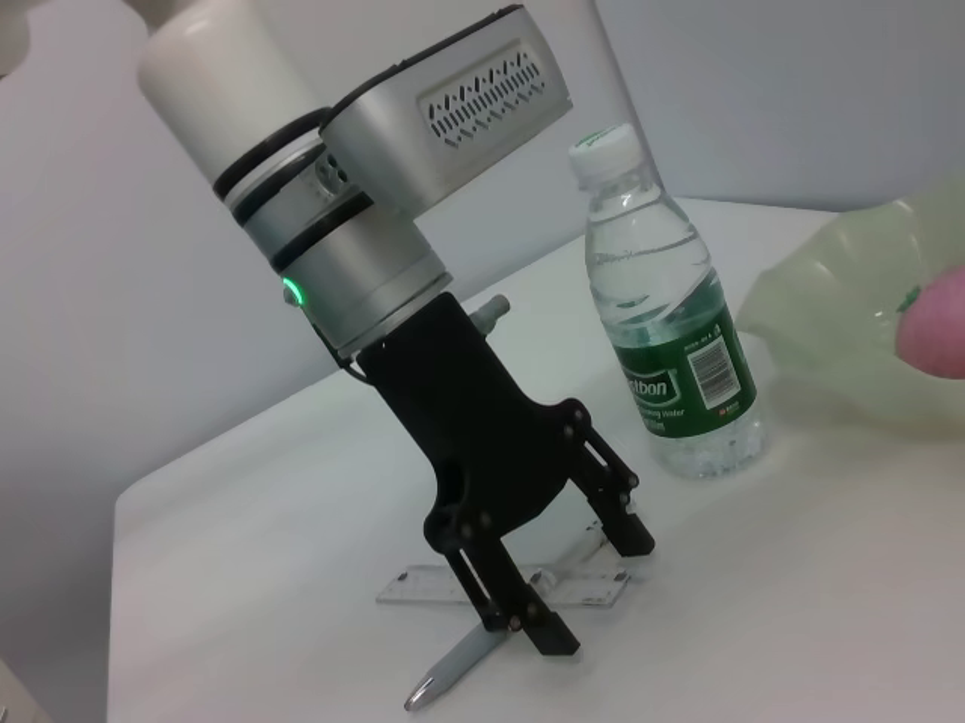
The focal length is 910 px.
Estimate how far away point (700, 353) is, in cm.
43.0
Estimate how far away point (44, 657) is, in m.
0.837
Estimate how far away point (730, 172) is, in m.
0.802
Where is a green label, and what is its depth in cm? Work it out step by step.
Location: (679, 387)
Edge pixels: (635, 399), (744, 359)
Apparent size = sqrt((744 - 635)^2 + (399 - 359)^2) = 116 px
Physical size ≈ 5.6 cm
Distance = focal length * physical size / apparent size = 910 * 5.6 / 116 = 43.9 cm
